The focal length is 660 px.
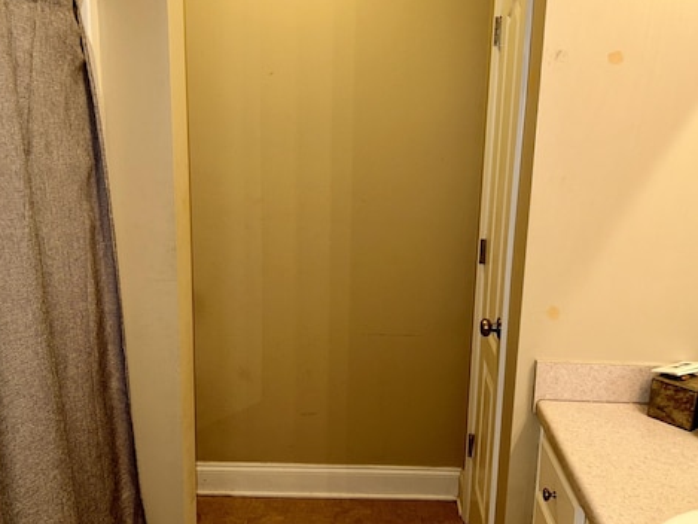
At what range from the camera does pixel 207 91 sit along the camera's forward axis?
2.46 m

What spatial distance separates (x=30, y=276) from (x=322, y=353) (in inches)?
55.6

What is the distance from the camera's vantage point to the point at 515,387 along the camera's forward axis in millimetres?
1657

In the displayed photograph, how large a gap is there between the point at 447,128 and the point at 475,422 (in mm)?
1131

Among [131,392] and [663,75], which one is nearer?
[663,75]

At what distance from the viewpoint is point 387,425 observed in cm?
274

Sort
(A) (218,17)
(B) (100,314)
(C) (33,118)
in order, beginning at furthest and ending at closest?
(A) (218,17) > (B) (100,314) > (C) (33,118)

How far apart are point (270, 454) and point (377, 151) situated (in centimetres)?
134

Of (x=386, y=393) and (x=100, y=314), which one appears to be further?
(x=386, y=393)

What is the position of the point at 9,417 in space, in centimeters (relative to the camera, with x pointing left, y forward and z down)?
(69, 140, 32)

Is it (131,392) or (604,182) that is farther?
(131,392)

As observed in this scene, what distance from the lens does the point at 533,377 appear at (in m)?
1.64

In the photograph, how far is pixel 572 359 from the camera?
1625mm

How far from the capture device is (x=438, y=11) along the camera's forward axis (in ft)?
7.83

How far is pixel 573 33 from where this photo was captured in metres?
1.46

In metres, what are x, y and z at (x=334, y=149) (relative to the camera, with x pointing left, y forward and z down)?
(0.05, 2.49, -0.42)

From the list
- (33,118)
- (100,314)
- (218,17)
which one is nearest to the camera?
(33,118)

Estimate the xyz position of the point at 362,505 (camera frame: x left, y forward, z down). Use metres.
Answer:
(-0.06, 2.76, 1.01)

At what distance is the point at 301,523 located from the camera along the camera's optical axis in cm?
266

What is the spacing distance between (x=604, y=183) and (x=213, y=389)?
1800 millimetres

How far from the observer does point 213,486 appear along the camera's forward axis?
2835 millimetres

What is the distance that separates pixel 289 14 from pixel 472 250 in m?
1.12

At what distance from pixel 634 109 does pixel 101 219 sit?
4.38 ft
